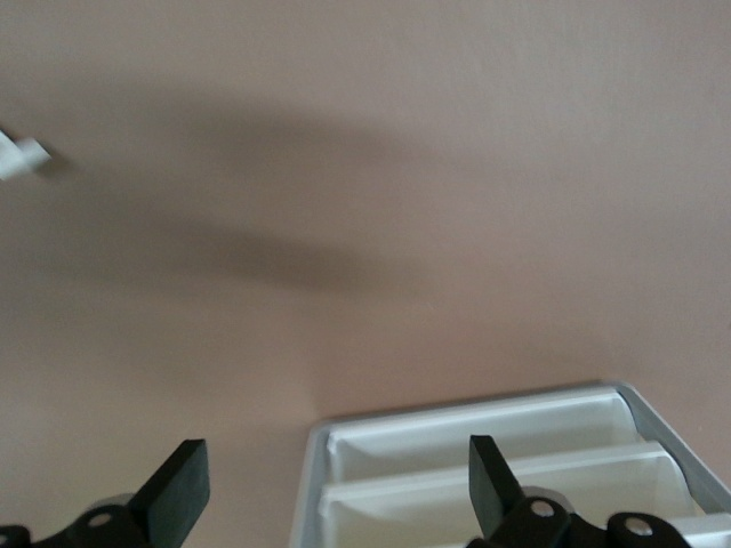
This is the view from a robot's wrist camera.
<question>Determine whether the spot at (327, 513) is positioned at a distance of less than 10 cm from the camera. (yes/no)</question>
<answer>No</answer>
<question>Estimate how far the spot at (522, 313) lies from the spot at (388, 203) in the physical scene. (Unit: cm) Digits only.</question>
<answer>14.2</answer>
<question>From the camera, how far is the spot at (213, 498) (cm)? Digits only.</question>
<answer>44.5</answer>
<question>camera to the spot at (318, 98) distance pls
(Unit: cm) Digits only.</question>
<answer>29.6</answer>
